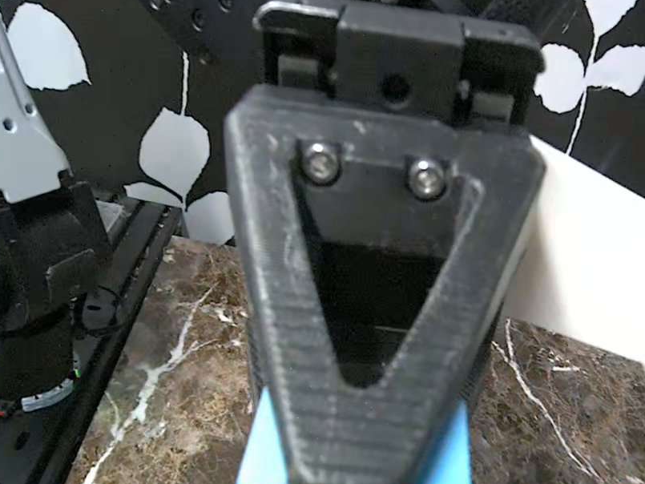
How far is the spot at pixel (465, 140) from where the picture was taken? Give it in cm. 11.3 centimetres
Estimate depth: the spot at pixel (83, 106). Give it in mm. 666 millimetres
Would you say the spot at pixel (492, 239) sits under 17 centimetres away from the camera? yes
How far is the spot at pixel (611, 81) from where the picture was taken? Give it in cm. 63.3 centimetres
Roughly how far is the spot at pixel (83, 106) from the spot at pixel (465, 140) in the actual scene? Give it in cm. 63.4 centimetres
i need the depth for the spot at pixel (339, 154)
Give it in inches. 4.4 inches
